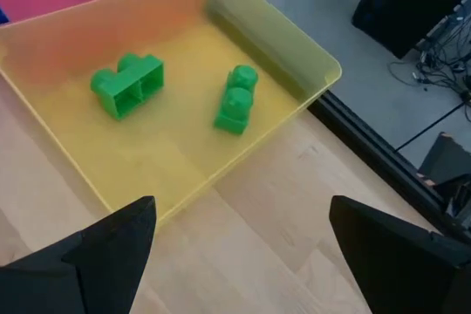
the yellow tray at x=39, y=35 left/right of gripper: left
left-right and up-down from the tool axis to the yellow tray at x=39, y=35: 15 cm left and 7 cm up
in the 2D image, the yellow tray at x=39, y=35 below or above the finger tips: above
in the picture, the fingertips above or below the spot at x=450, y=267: above
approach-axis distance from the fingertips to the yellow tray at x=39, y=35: 14 cm
